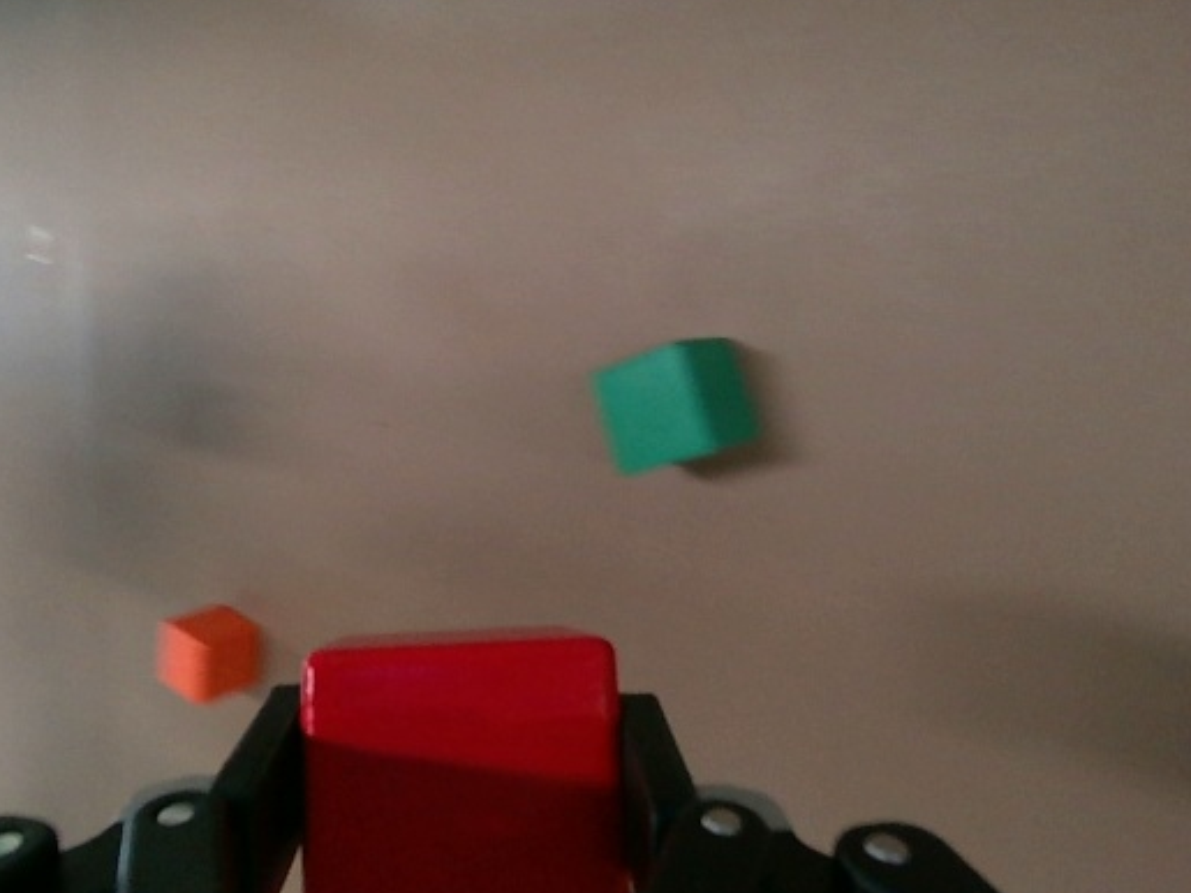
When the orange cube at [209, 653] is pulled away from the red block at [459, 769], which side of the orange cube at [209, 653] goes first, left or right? left
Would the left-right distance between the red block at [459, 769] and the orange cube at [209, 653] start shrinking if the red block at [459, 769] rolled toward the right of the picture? no
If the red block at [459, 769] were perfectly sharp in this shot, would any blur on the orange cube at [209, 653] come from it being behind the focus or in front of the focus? behind the focus
